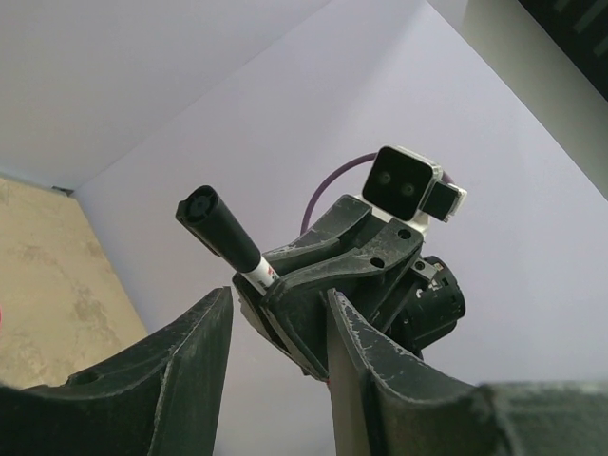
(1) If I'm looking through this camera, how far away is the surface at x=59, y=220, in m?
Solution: 0.846 metres
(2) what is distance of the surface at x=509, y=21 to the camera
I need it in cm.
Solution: 222.5 centimetres
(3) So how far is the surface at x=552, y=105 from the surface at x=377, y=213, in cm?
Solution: 234.0 centimetres
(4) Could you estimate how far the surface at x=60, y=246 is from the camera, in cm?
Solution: 79.2 centimetres
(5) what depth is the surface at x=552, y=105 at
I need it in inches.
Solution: 84.4 inches
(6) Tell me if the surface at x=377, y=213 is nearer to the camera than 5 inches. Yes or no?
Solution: no
